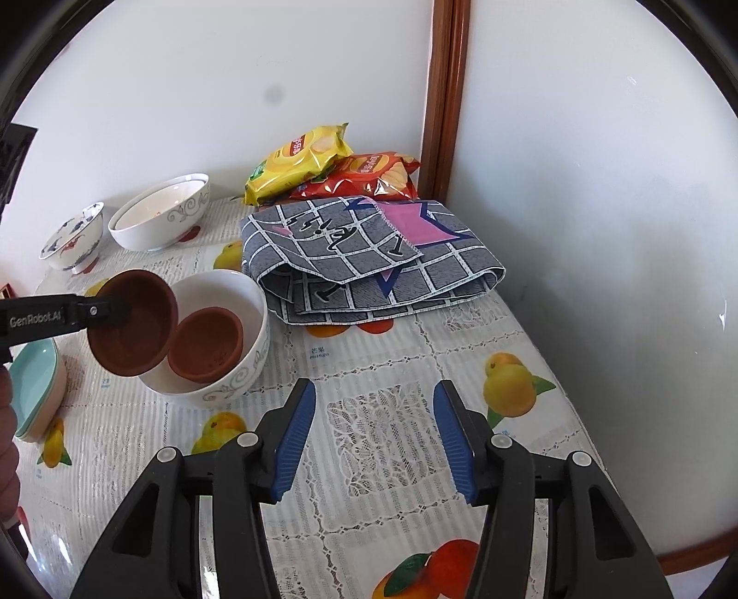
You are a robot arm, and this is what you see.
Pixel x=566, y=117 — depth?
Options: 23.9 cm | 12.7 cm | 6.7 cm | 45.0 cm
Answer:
23.9 cm
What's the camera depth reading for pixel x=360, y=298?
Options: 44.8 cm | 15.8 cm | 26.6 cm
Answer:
26.6 cm
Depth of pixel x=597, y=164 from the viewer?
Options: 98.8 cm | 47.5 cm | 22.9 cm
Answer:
22.9 cm
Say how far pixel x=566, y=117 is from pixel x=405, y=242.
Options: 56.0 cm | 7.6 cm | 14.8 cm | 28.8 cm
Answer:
28.8 cm
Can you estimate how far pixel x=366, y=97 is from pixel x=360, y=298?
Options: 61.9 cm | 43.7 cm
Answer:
43.7 cm
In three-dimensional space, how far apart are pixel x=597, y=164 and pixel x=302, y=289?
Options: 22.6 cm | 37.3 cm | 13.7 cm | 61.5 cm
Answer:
37.3 cm
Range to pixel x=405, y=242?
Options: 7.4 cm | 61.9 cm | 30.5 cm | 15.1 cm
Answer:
30.5 cm
